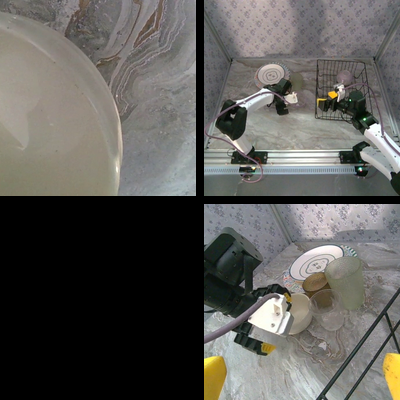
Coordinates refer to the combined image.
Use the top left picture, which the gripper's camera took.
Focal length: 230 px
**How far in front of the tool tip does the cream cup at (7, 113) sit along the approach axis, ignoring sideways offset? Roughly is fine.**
6cm in the pointing direction.

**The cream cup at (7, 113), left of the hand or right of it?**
Left, as far as I can tell.

